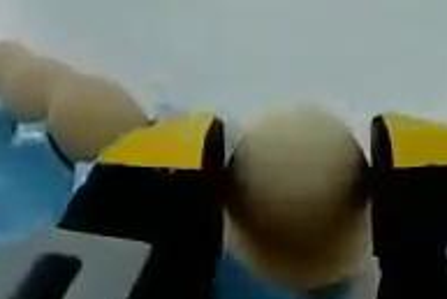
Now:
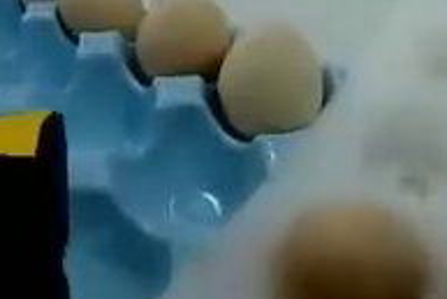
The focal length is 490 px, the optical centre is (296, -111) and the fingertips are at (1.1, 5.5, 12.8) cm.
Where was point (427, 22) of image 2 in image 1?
out of view
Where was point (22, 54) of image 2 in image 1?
[15, 184]
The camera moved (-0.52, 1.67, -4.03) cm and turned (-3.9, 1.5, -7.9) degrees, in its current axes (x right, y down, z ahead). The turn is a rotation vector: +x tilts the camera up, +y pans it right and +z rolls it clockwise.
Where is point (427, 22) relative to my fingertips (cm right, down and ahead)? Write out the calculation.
Match in image 1: out of view, so can't triangulate
Estimated depth ≈ 21.2 cm
Right of the camera ≈ 5.9 cm
Down from the camera ≈ 6.0 cm
From the fingertips = (right, down, depth) − fingertips = (5.9, 6.0, 21.2) − (1.1, 5.5, 12.8) = (4.8, 0.5, 8.4) cm
Between the fingers? no
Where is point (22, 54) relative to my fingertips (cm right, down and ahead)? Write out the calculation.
Match in image 1: (15, 184)
Lens distortion: too large to triangulate
Estimated depth ≈ 19.8 cm
Right of the camera ≈ -13.1 cm
Down from the camera ≈ 7.9 cm
From the fingertips = (right, down, depth) − fingertips = (-13.1, 7.9, 19.8) − (1.1, 5.5, 12.8) = (-14.2, 2.4, 7.0) cm
Between the fingers? no
